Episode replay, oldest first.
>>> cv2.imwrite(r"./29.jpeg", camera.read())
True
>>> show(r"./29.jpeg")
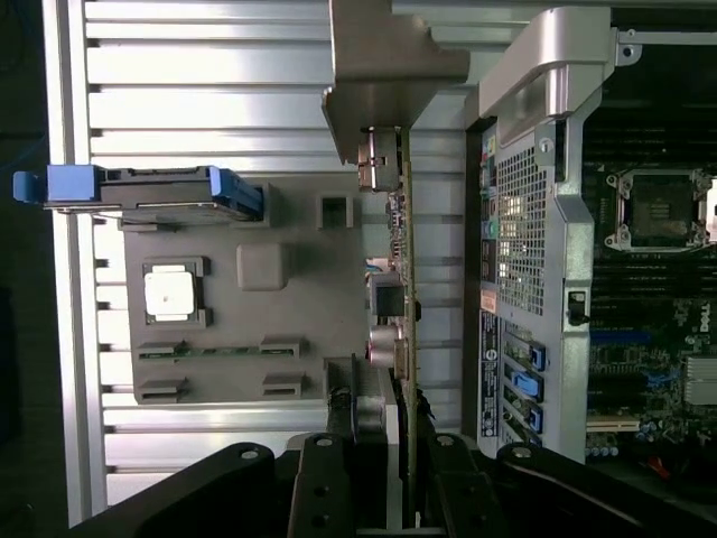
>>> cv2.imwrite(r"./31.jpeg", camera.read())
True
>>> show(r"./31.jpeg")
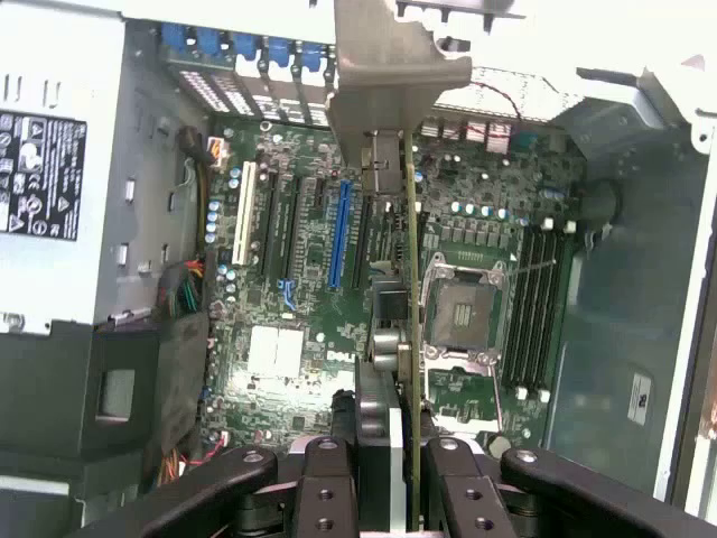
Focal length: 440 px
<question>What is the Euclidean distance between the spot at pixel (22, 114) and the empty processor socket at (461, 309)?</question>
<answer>Approx. 32.9 centimeters.</answer>
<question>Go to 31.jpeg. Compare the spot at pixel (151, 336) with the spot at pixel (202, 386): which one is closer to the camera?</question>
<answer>The spot at pixel (151, 336).</answer>
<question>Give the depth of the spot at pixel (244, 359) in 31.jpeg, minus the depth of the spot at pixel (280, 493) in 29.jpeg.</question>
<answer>28.2 centimeters.</answer>
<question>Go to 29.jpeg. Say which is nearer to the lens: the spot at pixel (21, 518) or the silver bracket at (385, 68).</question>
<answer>The silver bracket at (385, 68).</answer>
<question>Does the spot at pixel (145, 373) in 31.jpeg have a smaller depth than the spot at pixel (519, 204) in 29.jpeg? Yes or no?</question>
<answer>Yes.</answer>
